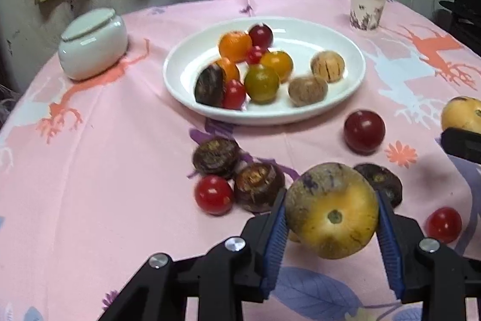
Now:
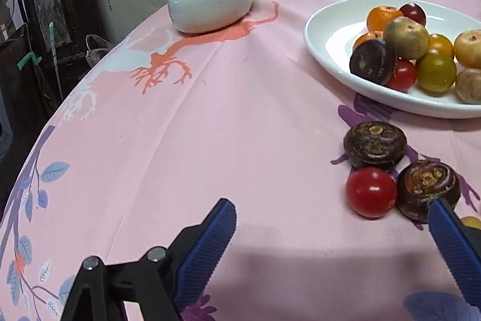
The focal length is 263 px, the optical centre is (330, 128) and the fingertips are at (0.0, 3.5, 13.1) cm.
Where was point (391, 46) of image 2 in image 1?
[221, 72]
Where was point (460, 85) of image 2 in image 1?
[290, 92]
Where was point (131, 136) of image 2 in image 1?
[44, 182]
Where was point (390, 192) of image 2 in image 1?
[225, 193]
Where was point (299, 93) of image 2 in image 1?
[161, 124]
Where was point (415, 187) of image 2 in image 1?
[244, 185]
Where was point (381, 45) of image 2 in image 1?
[213, 73]
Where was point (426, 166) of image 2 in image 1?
[253, 167]
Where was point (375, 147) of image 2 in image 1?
[211, 158]
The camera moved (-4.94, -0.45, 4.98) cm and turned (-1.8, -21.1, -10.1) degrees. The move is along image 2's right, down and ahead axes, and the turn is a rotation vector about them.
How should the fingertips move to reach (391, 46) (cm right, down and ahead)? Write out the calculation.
Same point in image 1: (221, 72)
Lens distortion: too large to triangulate
Depth ≈ 19.9 cm
Right of the camera ≈ 4.9 cm
Down from the camera ≈ -6.5 cm
Offset = (right, down, depth) - fingertips = (4.9, -6.5, 19.9) - (0.0, 3.5, 13.1) = (4.9, -10.0, 6.8) cm
If I closed now, would that point be between the fingertips? no
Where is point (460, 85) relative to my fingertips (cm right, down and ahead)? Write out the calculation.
Same point in image 1: (290, 92)
Lens distortion: too large to triangulate
Depth ≈ 20.6 cm
Right of the camera ≈ 11.2 cm
Down from the camera ≈ -3.7 cm
Offset = (right, down, depth) - fingertips = (11.2, -3.7, 20.6) - (0.0, 3.5, 13.1) = (11.2, -7.2, 7.5) cm
If I closed now, would that point be between the fingertips? no
